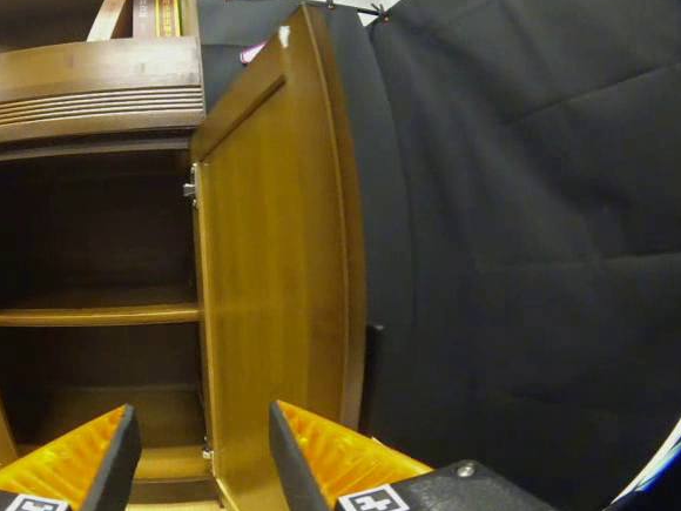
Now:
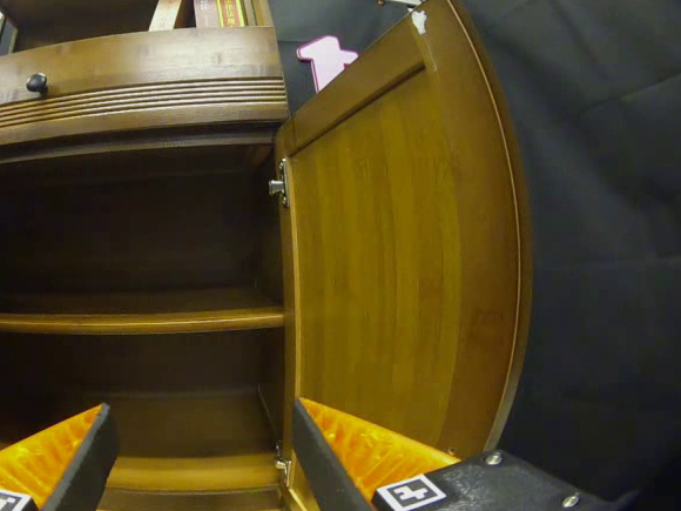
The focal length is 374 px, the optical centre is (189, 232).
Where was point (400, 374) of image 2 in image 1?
[275, 364]
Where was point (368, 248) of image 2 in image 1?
[249, 248]
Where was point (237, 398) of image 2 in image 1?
[177, 392]
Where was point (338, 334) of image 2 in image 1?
[235, 327]
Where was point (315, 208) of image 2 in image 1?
[216, 210]
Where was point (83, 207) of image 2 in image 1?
[27, 207]
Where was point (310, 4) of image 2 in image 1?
[259, 8]
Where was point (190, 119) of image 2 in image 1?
[110, 126]
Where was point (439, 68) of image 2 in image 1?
[294, 81]
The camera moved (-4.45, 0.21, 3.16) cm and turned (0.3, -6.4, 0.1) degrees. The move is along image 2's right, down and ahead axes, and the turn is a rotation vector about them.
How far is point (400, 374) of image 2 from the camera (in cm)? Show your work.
In image 1: (275, 364)
Lens distortion: too large to triangulate
Estimated depth ≈ 17.9 cm
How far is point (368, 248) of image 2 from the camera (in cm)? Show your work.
In image 1: (249, 248)
Lens distortion: too large to triangulate
Estimated depth ≈ 22.5 cm
